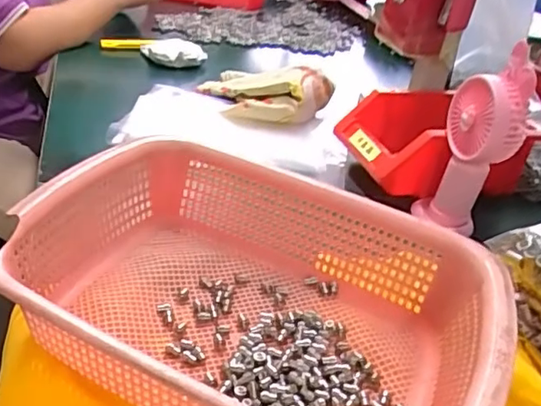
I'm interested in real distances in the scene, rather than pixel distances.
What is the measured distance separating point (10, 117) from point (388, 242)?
34.28 inches

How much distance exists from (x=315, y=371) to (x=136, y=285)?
5.68 inches

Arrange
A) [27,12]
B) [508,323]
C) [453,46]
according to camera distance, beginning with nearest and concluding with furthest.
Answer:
[508,323], [453,46], [27,12]

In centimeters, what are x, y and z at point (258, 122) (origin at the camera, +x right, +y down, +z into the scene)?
(-1.6, -9.8, 70.9)

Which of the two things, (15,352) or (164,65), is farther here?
(164,65)

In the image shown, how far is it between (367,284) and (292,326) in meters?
0.075

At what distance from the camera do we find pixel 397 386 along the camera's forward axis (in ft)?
1.238

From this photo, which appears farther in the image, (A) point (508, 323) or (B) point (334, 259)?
(B) point (334, 259)

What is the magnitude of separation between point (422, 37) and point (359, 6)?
3.047ft

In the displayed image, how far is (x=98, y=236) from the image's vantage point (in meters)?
0.424

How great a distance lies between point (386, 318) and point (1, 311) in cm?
122.9

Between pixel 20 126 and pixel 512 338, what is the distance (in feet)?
3.229

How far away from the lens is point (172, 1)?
1253 millimetres

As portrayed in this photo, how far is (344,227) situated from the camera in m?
0.436

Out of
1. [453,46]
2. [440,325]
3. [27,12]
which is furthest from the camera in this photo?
[27,12]

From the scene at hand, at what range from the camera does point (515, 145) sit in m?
0.519

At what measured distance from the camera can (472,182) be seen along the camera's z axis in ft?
1.841

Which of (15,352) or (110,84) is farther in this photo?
(110,84)

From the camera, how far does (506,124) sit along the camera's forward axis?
1.661 feet

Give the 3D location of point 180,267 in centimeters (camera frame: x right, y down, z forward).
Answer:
(-7.0, 5.1, 44.4)

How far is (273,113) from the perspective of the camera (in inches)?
27.15

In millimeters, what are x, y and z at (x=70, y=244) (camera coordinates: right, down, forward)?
(-142, 29, 394)

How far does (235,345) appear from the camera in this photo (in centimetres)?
38.5
